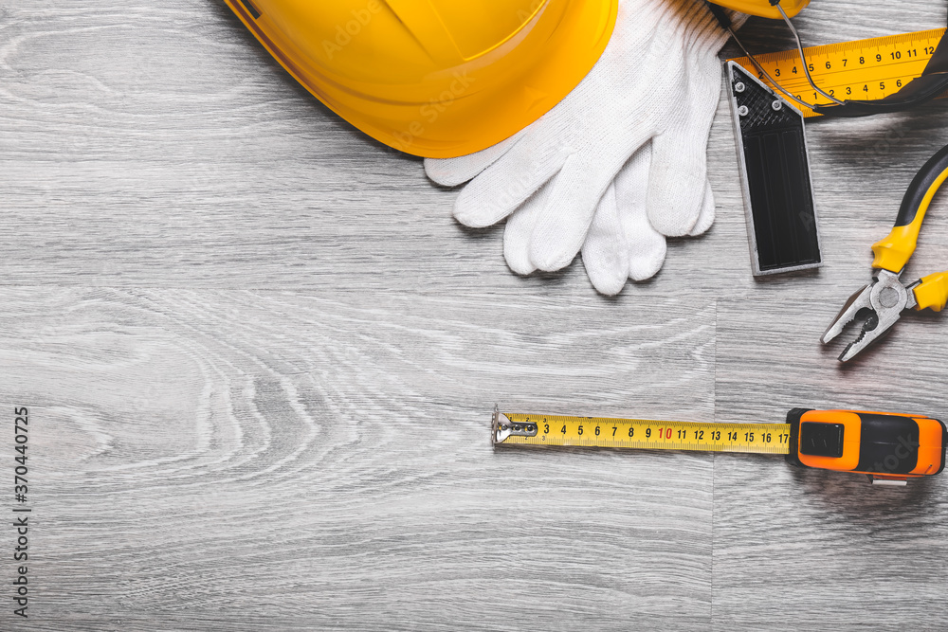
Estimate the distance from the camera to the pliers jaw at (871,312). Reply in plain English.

Close to 454mm.

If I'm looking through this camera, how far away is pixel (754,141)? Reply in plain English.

Around 455mm.

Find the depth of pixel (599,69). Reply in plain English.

Estimated at 449mm.

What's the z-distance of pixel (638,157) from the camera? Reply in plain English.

Roughly 457mm from the viewpoint.

